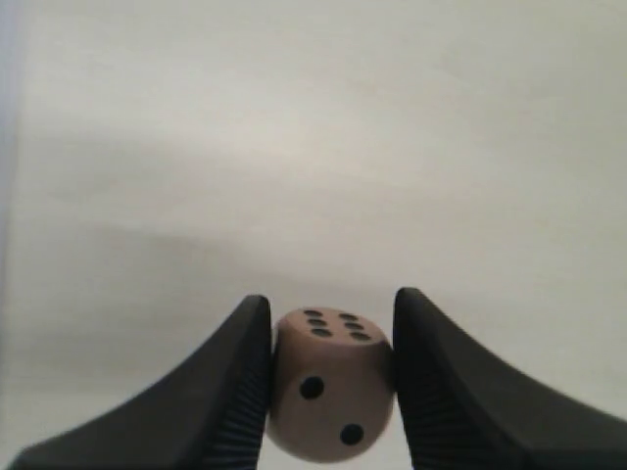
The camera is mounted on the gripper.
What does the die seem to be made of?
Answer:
The die seems to be made of plastic.
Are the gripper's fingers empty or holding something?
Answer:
They appear to be holding a die between them.
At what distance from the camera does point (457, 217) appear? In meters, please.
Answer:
0.249 meters.
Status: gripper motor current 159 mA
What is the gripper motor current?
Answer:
The gripper motor current is 159 mA.
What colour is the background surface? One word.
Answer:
Beige
